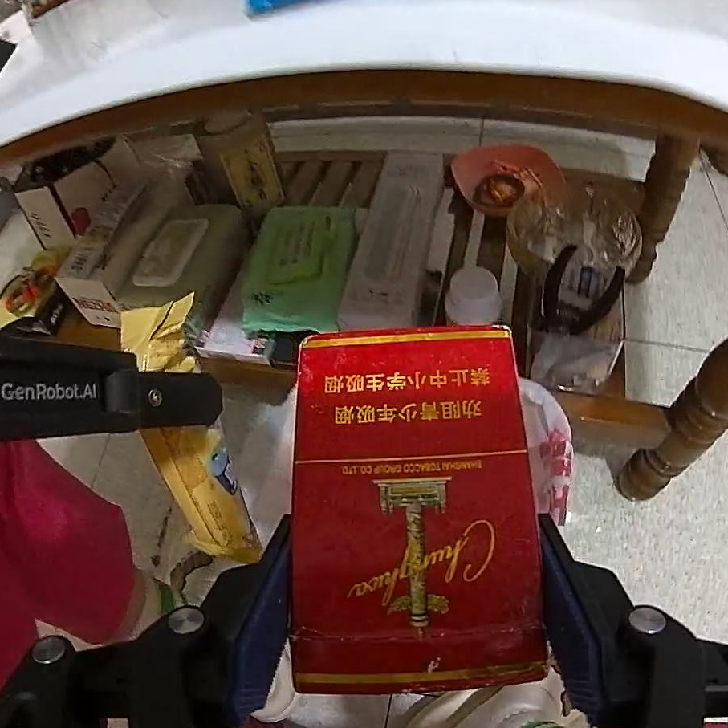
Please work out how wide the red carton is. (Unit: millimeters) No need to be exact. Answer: About 52 mm.
